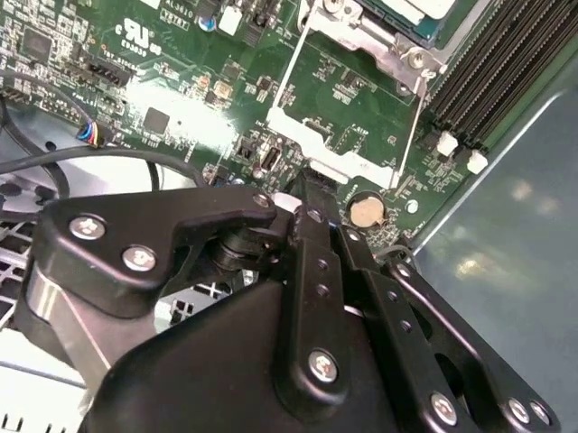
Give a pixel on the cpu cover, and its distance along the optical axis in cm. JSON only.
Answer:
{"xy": [378, 41], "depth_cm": 15.8}

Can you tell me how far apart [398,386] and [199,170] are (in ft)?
0.501

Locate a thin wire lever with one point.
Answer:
(288, 71)

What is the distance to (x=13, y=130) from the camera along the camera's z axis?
0.175m

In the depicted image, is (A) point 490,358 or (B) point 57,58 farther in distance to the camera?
(B) point 57,58

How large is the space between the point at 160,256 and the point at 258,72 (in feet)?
0.406

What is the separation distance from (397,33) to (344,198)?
0.087 meters

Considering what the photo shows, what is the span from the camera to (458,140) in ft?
0.582

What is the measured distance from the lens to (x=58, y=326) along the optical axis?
67mm

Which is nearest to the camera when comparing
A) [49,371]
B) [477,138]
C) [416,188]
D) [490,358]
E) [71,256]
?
[71,256]

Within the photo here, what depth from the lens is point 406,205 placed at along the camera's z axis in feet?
0.684

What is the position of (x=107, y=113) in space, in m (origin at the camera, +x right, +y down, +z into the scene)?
(-0.089, -0.050, 0.176)

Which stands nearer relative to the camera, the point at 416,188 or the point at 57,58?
the point at 57,58

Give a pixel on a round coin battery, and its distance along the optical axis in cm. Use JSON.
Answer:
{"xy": [366, 211], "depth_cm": 20.3}

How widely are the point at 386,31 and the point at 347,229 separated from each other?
93 mm

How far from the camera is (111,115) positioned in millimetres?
177

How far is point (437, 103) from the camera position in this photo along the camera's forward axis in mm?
177

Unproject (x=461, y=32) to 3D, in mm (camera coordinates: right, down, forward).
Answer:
(79, -83, 162)

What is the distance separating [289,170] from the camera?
19.6 cm

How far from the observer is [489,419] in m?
0.081
